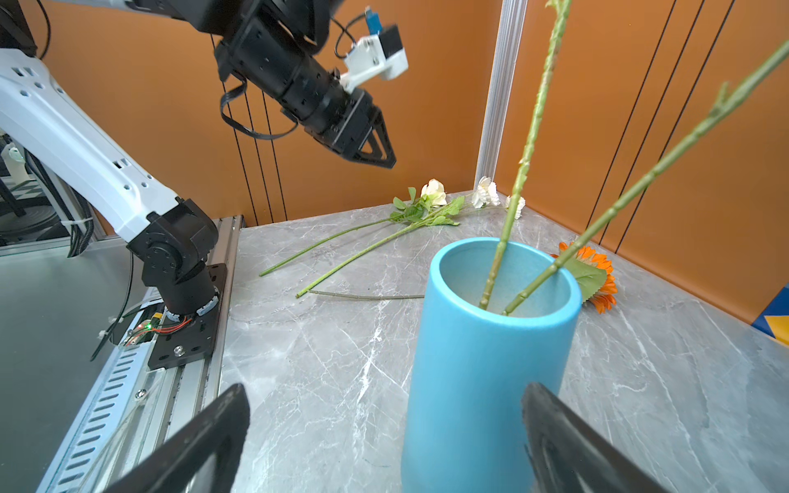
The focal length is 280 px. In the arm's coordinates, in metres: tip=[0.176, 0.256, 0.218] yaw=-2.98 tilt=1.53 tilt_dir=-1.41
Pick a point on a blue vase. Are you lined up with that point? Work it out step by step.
Blue vase: pixel (483, 353)
Going straight down, the gripper lands: below the picture
Offset right in the picture ≈ 0.044 m
Offset up in the picture ≈ 0.024 m
Picture right, in the arm's axes = (cos(yaw), sin(yaw)) = (cos(-2.98), sin(-2.98)) = (-0.987, -0.161)
Picture up, in the arm's axes = (-sin(yaw), cos(yaw)) = (0.161, -0.987)
Move = offset right · picture right + offset up · picture up = 0.044 · (-0.987, -0.161) + 0.024 · (0.161, -0.987) = (-0.040, -0.031) m
Goal = tip + move = (0.176, 0.256) + (-0.040, -0.031) = (0.136, 0.225) m
Distance to move = √((-0.040)² + (-0.031)²) = 0.051 m
Lined up (within 0.02 m)? 0.051 ≥ 0.02, so no
